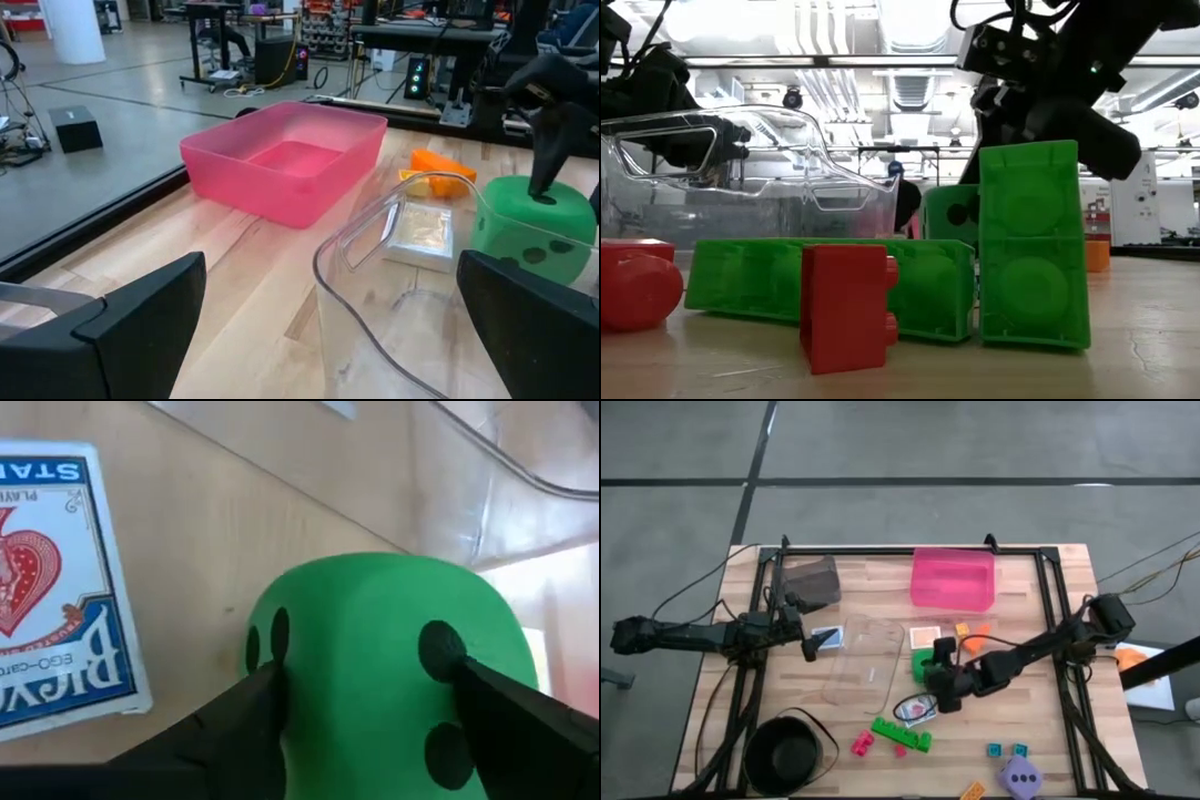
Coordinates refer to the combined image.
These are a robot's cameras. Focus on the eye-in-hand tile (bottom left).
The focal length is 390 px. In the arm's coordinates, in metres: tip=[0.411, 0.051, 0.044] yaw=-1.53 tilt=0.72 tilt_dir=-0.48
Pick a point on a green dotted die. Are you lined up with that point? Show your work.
Green dotted die: at (360, 692)
Spot straight below the gripper: (377, 681)
Offset right in the image: about -0.012 m
Offset up in the image: about -0.004 m
Image right, in the arm's axes = (cos(yaw), sin(yaw)) = (cos(-1.53), sin(-1.53)) = (0.041, -0.999)
Image up, in the arm's axes = (-sin(yaw), cos(yaw)) = (0.999, 0.041)
Move = offset right * image right + offset up * image up = -0.012 * (0.041, -0.999) + (-0.004) * (0.999, 0.041) = (-0.004, 0.012) m
Target = tip + move = (0.411, 0.051) + (-0.004, 0.012) = (0.407, 0.063) m
Length of the move = sqrt((-0.004)^2 + 0.012^2) = 0.013 m
Lined up (within 0.02 m)? 0.013 < 0.02, so yes
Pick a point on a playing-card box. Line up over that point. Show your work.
Playing-card box: at (27, 605)
Spot straight below the gripper: (377, 681)
Offset right in the image: about -0.094 m
Offset up in the image: about 0.022 m
Image right, in the arm's axes = (cos(yaw), sin(yaw)) = (cos(-1.53), sin(-1.53)) = (0.041, -0.999)
Image up, in the arm's axes = (-sin(yaw), cos(yaw)) = (0.999, 0.041)
Move = offset right * image right + offset up * image up = -0.094 * (0.041, -0.999) + 0.022 * (0.999, 0.041) = (0.018, 0.095) m
Target = tip + move = (0.411, 0.051) + (0.018, 0.095) = (0.429, 0.146) m
Length of the move = sqrt(0.018^2 + 0.095^2) = 0.097 m
Lined up before moving (within 0.02 m)? 0.097 >= 0.02, so no
